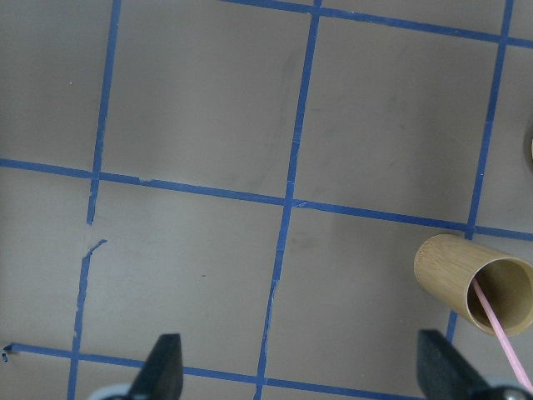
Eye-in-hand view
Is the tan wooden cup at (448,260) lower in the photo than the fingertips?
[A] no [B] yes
[A]
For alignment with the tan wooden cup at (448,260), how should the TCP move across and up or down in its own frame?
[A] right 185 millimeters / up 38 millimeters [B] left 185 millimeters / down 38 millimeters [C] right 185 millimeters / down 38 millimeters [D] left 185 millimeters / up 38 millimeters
[C]
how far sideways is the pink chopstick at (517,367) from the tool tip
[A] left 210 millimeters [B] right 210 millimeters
[B]
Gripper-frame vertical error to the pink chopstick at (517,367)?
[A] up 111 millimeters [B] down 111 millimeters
[B]
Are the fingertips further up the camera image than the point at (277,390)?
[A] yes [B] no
[A]
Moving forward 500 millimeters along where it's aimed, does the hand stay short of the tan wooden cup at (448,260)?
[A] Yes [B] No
[B]
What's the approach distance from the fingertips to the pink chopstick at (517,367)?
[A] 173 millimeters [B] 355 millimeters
[A]
